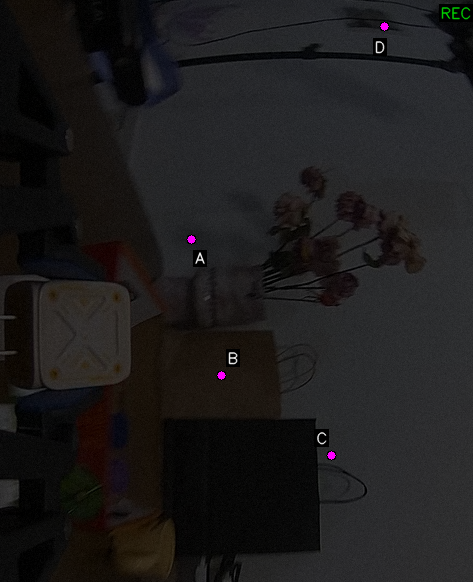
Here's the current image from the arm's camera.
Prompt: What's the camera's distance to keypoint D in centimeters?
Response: About 172.6 cm.

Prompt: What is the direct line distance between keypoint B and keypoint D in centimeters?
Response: About 199.9 cm.

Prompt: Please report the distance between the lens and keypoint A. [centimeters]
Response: About 107.5 cm.

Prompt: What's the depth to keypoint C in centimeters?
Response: About 77.2 cm.

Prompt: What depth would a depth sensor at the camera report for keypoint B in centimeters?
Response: About 80.6 cm.

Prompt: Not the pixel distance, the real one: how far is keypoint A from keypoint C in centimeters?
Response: About 63.8 cm.

